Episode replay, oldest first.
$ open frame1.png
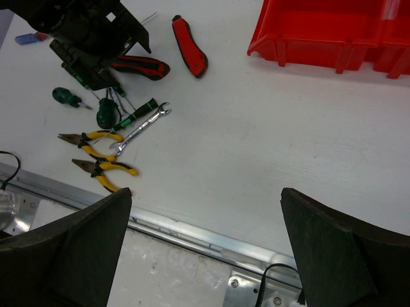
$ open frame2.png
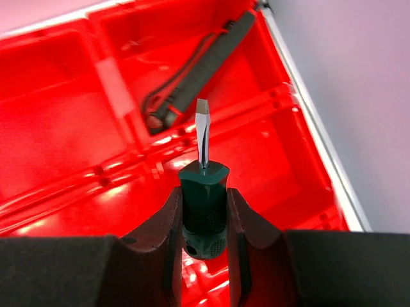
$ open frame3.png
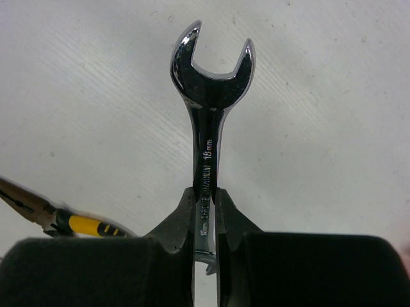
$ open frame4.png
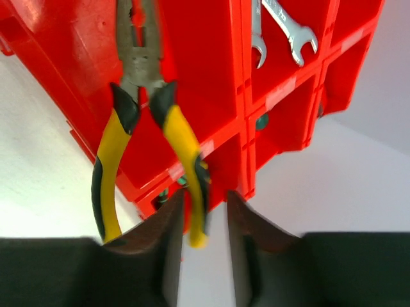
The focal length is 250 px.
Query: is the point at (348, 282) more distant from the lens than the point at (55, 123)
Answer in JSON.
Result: {"value": false}
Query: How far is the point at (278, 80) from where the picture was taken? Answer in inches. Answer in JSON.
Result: {"value_in": 9.4}
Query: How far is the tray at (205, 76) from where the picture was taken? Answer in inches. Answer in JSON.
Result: {"value_in": 8.3}
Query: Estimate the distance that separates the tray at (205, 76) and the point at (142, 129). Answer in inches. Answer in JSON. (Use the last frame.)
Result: {"value_in": 2.7}
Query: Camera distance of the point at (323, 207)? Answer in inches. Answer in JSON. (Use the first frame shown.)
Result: {"value_in": 4.3}
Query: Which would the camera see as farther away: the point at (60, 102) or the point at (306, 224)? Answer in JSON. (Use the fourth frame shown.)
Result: {"value": "point at (306, 224)"}
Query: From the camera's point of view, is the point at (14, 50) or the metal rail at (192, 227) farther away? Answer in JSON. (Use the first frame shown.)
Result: {"value": "point at (14, 50)"}
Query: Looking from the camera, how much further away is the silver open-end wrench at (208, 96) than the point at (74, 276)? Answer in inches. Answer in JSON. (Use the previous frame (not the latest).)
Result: {"value_in": 3.0}
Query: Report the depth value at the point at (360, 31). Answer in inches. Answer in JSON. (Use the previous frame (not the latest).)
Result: {"value_in": 7.4}
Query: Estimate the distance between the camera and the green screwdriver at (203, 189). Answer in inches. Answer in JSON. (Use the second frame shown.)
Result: {"value_in": 4.7}
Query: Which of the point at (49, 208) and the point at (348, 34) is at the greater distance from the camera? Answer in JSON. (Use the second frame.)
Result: {"value": "point at (348, 34)"}
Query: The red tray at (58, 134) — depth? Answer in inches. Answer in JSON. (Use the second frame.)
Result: {"value_in": 9.8}
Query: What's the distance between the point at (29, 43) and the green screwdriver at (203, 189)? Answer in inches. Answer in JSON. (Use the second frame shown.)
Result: {"value_in": 7.1}
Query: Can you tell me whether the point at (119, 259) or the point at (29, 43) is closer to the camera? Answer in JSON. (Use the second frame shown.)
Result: {"value": "point at (119, 259)"}
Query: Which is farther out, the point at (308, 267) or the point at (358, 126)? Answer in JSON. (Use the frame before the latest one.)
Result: {"value": "point at (358, 126)"}
